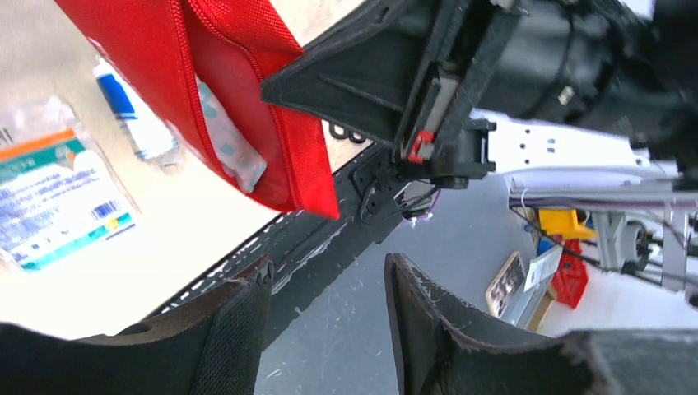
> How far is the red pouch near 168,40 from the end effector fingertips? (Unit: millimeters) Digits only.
119
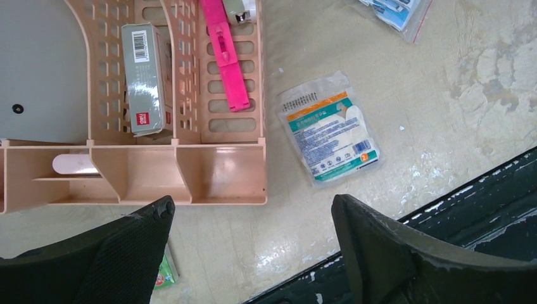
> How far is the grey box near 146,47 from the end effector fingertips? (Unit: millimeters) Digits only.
223
